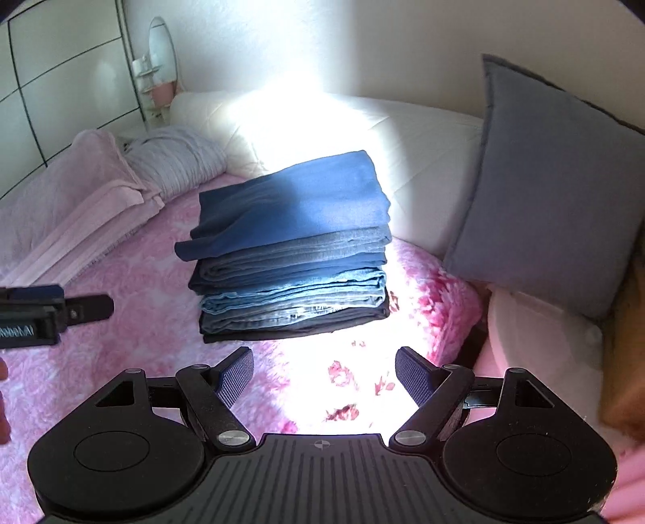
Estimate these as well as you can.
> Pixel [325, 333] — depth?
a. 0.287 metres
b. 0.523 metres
b. 0.523 metres
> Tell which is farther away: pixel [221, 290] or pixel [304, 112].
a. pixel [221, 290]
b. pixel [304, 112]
b. pixel [304, 112]
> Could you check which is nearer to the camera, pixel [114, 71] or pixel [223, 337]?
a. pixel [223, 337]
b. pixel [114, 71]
a. pixel [223, 337]
